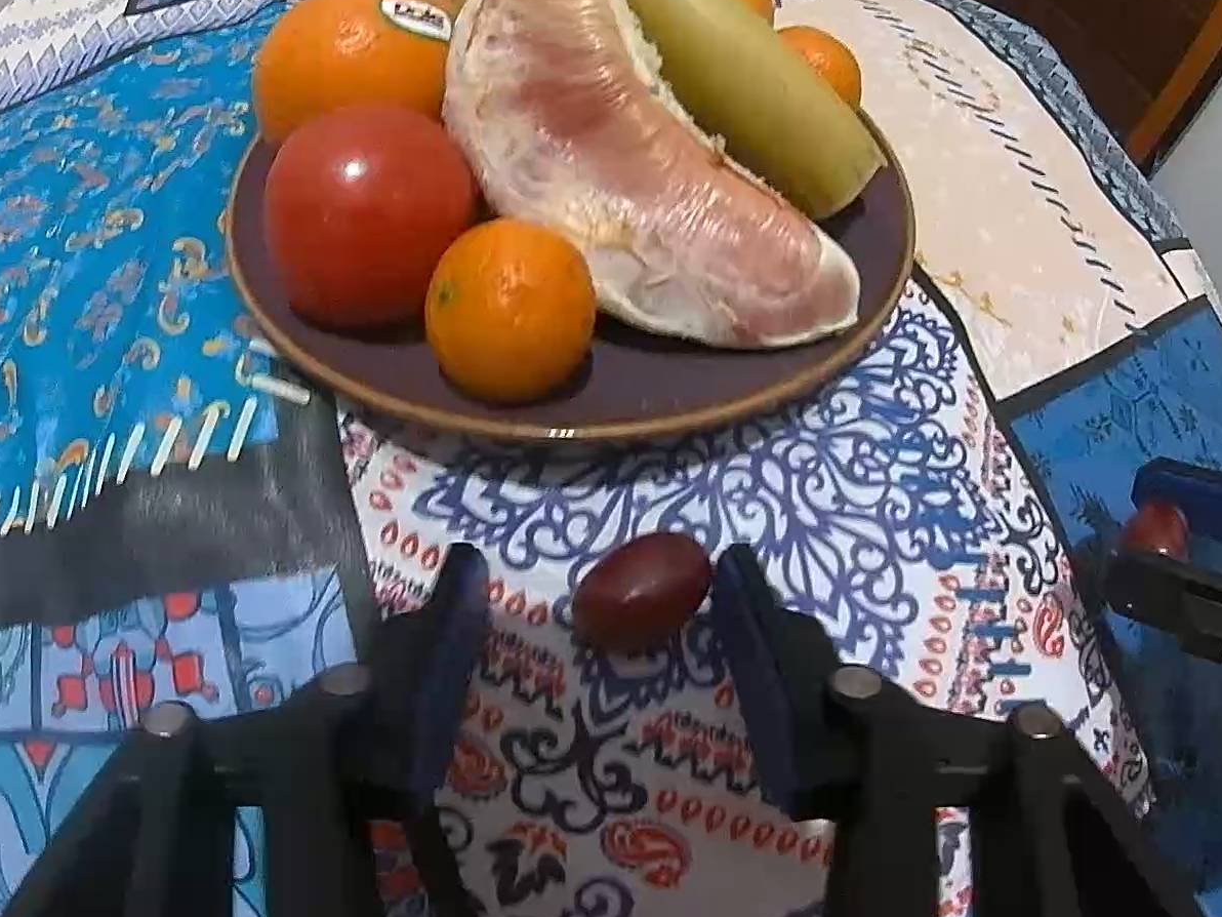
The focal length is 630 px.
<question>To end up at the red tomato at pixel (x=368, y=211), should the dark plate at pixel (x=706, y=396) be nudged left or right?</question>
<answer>left</answer>
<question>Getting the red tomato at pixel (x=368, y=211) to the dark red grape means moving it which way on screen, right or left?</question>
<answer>right</answer>
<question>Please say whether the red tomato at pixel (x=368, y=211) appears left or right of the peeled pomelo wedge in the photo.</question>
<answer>left</answer>
